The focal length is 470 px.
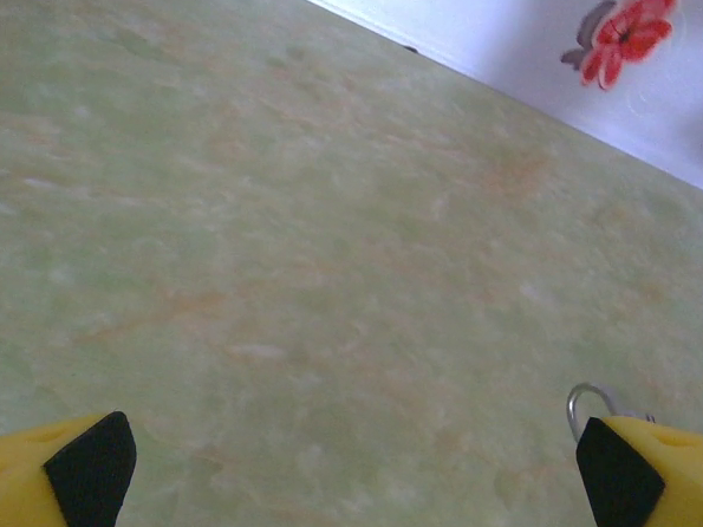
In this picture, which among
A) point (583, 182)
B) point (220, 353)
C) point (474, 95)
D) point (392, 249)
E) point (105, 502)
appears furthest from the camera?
point (474, 95)

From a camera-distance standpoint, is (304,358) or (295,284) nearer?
(304,358)

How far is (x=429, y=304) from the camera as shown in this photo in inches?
12.41

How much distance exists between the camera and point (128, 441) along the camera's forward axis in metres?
0.096

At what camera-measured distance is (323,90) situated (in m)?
0.426

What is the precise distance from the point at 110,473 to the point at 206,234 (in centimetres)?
20.9

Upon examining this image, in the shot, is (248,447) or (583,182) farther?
(583,182)

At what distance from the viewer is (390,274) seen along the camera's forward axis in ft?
1.048

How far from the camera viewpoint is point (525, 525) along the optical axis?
0.245m

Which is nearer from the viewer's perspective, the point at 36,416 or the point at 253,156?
the point at 36,416

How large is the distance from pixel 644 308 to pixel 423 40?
37.0 cm

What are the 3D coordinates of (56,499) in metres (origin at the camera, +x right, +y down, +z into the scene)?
(-0.047, 0.038, 0.073)

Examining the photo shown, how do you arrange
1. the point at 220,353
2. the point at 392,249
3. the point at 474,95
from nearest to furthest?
the point at 220,353 → the point at 392,249 → the point at 474,95

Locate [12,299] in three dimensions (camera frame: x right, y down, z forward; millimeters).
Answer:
(-164, 17, 222)

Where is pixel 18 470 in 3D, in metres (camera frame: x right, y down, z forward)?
(-0.049, 0.031, 0.068)

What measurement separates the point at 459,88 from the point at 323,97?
19.0 centimetres

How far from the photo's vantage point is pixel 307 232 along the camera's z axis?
0.316 meters

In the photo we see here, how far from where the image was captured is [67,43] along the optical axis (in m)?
0.345

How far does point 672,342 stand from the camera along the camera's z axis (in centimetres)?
38.6

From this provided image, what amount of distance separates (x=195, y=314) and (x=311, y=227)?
10.3 centimetres

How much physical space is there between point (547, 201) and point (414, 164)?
0.145m

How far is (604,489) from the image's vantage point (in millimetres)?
86

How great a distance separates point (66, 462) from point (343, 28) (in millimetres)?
530
